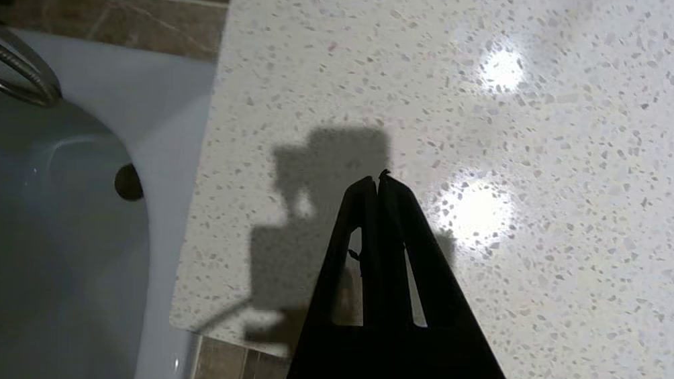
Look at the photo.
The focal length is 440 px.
**How far from the camera would you say the table at (549, 168) is? A rough figure will do. Write numbers in words.**
Twenty-five centimetres

**How far from the camera would you say the spot at (328, 4) is? A rough figure will do. Write numbers in words.**
Twenty-eight centimetres

**How far from the camera would you say the spot at (297, 140) is? A rough figure will do. Write numbers in words.**
Twenty-eight centimetres

**How far from the camera would you say the spot at (419, 37) is? A rough figure will do. Write numbers in words.**
Twenty-seven centimetres

**How far from the camera would you say the spot at (672, 203) is? A rough figure will do. Write numbers in words.**
Twenty-four centimetres

**How far from the camera would you say the spot at (511, 272) is? A rough figure will do. Write numbers in words.**
Twenty-five centimetres

